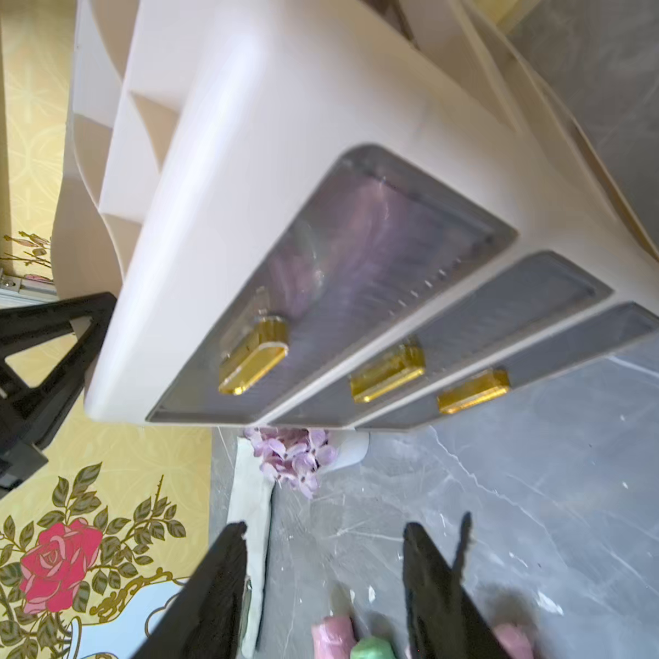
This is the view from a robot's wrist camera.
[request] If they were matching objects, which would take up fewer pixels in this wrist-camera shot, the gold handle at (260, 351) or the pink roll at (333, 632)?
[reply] the pink roll
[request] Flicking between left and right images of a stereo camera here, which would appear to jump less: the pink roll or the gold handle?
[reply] the pink roll
